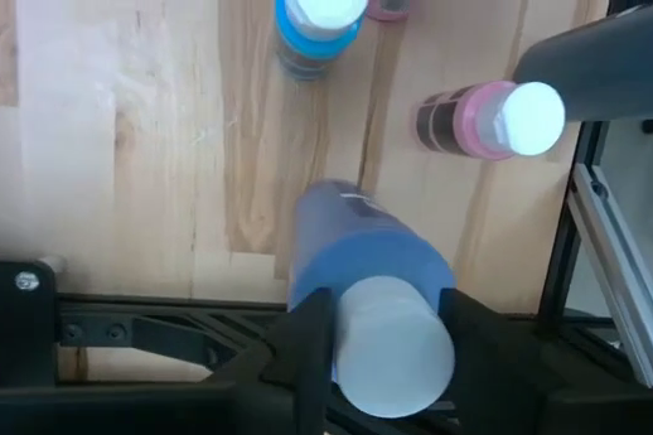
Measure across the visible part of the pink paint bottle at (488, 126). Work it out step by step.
Real span ~ 3.1 cm
Opposite edges: (488, 83), (488, 159)
Apparent span = 159 - 83 = 76 px
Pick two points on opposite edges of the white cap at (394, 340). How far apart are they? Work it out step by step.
Real span ~ 3.3 cm
Opposite edges: (394, 278), (394, 416)
Apparent span = 416 - 278 = 138 px
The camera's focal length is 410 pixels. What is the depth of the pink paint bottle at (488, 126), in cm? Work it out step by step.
Distance = focal length * real span / apparent span = 410 * 3.1 / 76 = 16.7 cm
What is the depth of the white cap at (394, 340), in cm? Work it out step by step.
Distance = focal length * real span / apparent span = 410 * 3.3 / 138 = 9.8 cm
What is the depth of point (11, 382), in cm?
20.5
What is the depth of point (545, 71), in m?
0.221
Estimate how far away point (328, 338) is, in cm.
8.2
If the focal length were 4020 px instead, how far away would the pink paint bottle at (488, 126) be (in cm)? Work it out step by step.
Distance = focal length * real span / apparent span = 4020 * 3.1 / 76 = 164.0 cm
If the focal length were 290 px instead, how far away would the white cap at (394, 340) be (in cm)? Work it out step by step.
Distance = focal length * real span / apparent span = 290 * 3.3 / 138 = 6.9 cm
